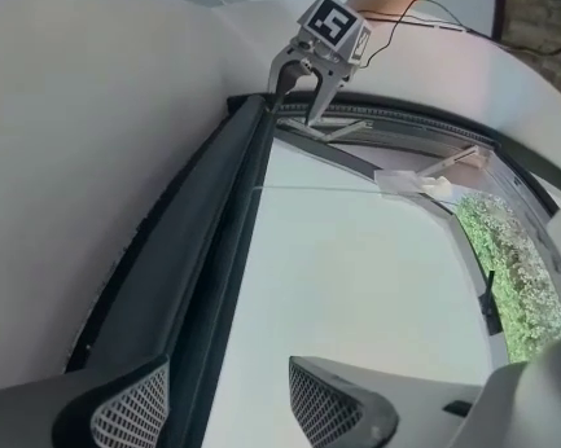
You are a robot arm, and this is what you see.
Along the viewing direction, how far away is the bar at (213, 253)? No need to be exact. 16 centimetres
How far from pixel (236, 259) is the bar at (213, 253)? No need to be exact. 2 centimetres
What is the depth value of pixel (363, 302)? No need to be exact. 32 centimetres
